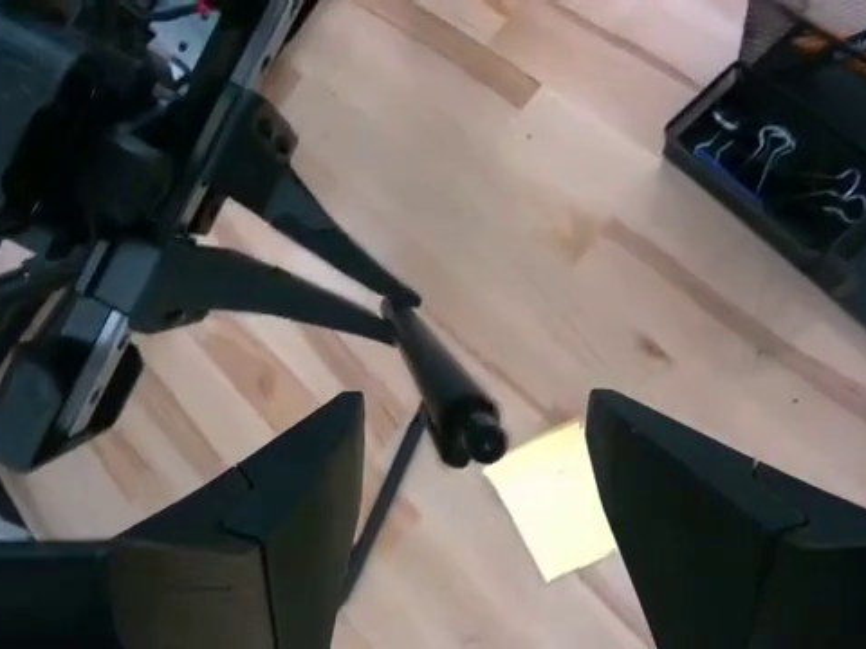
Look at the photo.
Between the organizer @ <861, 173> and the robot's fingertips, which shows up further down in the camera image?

the robot's fingertips

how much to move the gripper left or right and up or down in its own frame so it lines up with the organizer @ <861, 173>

20.5 cm right, then 2.2 cm up

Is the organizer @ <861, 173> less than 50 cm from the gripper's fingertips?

yes

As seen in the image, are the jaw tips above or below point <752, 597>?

above

